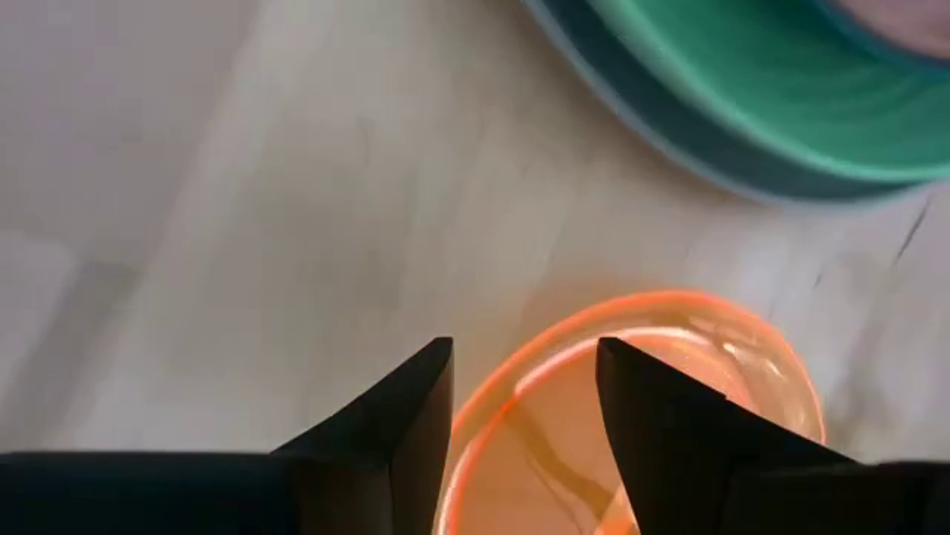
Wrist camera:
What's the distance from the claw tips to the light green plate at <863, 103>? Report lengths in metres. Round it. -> About 0.15 metres.
